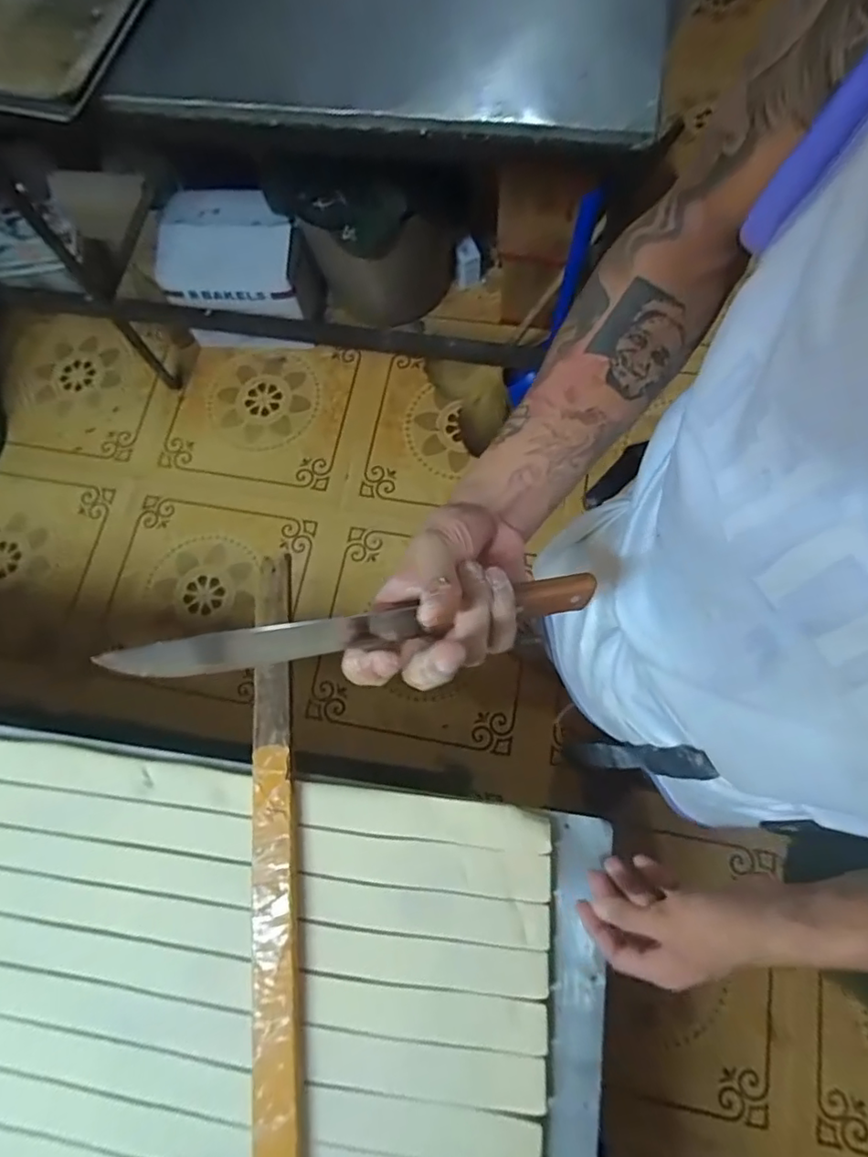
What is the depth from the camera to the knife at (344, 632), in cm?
32.9
